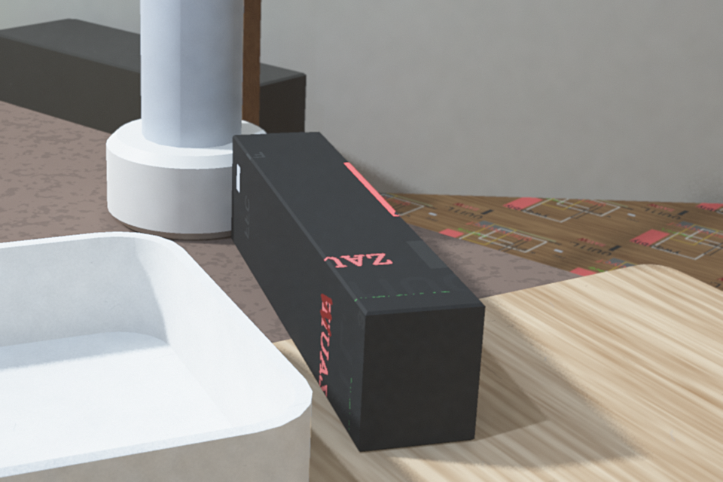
The box at column 358, row 293 is it farther from camera than pixel column 458, row 20? Write 1 for yes and 0 for no.
=> 0
I'm trying to figure out how much farther back pixel column 163, row 2 is than pixel column 178, row 426. Any idea (m)? No need to be exact.
=> About 0.13 metres.
Where along the depth axis is pixel column 638, row 269, counting from the camera (m)? No need to be exact.
=> About 0.55 metres.
